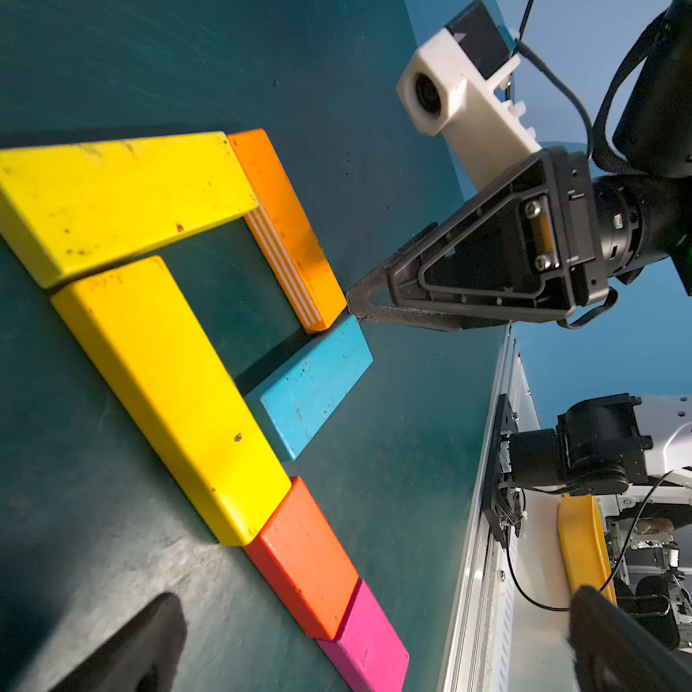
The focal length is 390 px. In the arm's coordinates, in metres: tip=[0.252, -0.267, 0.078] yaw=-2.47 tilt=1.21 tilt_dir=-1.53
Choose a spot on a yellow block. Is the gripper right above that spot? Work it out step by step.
Yellow block: pixel (127, 315)
Spot straight below the gripper: (204, 577)
Error right in the picture ≈ -0.048 m
Error up in the picture ≈ 0.065 m
Picture right, in the arm's axes = (cos(yaw), sin(yaw)) = (cos(-2.47), sin(-2.47)) = (-0.783, -0.622)
Picture up, in the arm's axes = (-sin(yaw), cos(yaw)) = (0.622, -0.783)
Move = error right × picture right + error up × picture up = -0.048 × (-0.783, -0.622) + 0.065 × (0.622, -0.783) = (0.078, -0.021) m
Goal = tip + move = (0.252, -0.267) + (0.078, -0.021) = (0.330, -0.288) m
Distance to move = √(0.078² + (-0.021)²) = 0.081 m
Lined up (within 0.02 m)? 0.081 ≥ 0.02, so no
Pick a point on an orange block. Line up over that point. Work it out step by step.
Orange block: pixel (297, 553)
Spot straight below the gripper: (204, 577)
Error right in the picture ≈ 0.031 m
Error up in the picture ≈ 0.006 m
Picture right, in the arm's axes = (cos(yaw), sin(yaw)) = (cos(-2.47), sin(-2.47)) = (-0.783, -0.622)
Picture up, in the arm's axes = (-sin(yaw), cos(yaw)) = (0.622, -0.783)
Move = error right × picture right + error up × picture up = 0.031 × (-0.783, -0.622) + 0.006 × (0.622, -0.783) = (-0.021, -0.024) m
Goal = tip + move = (0.252, -0.267) + (-0.021, -0.024) = (0.231, -0.291) m
Distance to move = √((-0.021)² + (-0.024)²) = 0.032 m
Lined up before moving (within 0.02 m)? 0.032 ≥ 0.02, so no
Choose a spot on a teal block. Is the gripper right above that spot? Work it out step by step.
Teal block: pixel (293, 402)
Spot straight below the gripper: (204, 577)
Error right in the picture ≈ 0.020 m
Error up in the picture ≈ 0.059 m
Picture right, in the arm's axes = (cos(yaw), sin(yaw)) = (cos(-2.47), sin(-2.47)) = (-0.783, -0.622)
Picture up, in the arm's axes = (-sin(yaw), cos(yaw)) = (0.622, -0.783)
Move = error right × picture right + error up × picture up = 0.020 × (-0.783, -0.622) + 0.059 × (0.622, -0.783) = (0.021, -0.059) m
Goal = tip + move = (0.252, -0.267) + (0.021, -0.059) = (0.273, -0.326) m
Distance to move = √(0.021² + (-0.059)²) = 0.063 m
Lined up (within 0.02 m)? 0.063 ≥ 0.02, so no
